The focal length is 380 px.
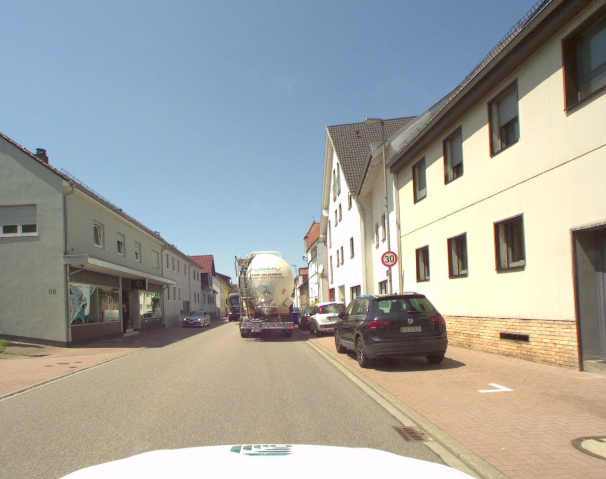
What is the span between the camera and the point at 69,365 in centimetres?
955

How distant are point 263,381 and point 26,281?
12.5m

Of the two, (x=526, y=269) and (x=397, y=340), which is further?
(x=526, y=269)

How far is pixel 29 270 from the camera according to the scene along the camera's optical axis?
46.1 feet

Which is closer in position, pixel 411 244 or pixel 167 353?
pixel 167 353

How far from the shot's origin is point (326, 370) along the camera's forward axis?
842 centimetres

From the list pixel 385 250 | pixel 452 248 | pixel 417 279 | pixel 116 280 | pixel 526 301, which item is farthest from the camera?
pixel 116 280

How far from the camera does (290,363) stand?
945cm

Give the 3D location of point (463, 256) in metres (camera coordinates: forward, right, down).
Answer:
(11.64, 4.49, 0.55)

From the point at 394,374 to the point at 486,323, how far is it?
3621 mm

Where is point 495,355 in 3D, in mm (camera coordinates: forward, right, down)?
(9233, 4453, 2714)

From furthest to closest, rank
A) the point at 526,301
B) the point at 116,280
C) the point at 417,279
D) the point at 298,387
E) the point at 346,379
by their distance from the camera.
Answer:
the point at 116,280 > the point at 417,279 > the point at 526,301 > the point at 346,379 > the point at 298,387

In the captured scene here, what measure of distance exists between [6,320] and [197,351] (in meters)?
8.40

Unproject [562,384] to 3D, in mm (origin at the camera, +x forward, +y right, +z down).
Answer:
(6228, 4016, 2270)

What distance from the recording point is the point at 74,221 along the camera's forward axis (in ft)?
51.1

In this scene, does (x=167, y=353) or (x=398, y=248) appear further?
(x=398, y=248)

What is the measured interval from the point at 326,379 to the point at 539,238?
5099mm

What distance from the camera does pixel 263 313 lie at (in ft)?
51.3

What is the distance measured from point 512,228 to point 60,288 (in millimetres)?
15343

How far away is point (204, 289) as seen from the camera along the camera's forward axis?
1913 inches

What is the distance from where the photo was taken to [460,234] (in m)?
11.1

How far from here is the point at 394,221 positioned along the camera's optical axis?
1541 cm

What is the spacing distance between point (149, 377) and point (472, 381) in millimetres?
6358
